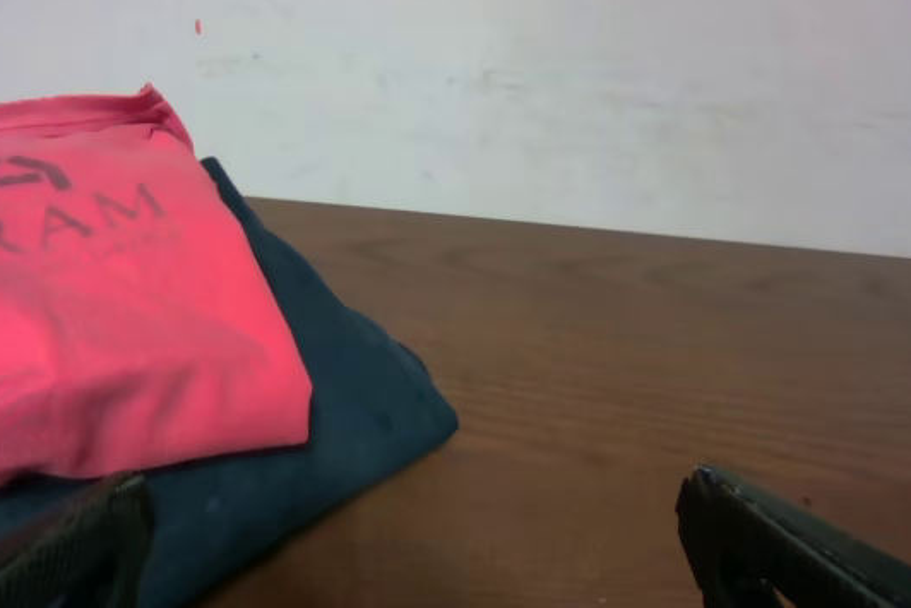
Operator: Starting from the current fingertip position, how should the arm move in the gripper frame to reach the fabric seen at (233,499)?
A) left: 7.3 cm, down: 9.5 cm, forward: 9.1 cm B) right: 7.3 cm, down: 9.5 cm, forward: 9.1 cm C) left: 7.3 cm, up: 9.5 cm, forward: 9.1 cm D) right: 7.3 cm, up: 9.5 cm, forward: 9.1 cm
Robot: A) left: 7.3 cm, down: 9.5 cm, forward: 9.1 cm
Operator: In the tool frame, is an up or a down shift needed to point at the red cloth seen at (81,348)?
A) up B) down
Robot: B) down
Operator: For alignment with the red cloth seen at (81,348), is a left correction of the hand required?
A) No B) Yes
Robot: B) Yes
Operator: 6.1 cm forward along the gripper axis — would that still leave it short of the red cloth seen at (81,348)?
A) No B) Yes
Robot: B) Yes
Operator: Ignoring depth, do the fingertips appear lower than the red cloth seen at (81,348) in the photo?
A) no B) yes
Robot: B) yes
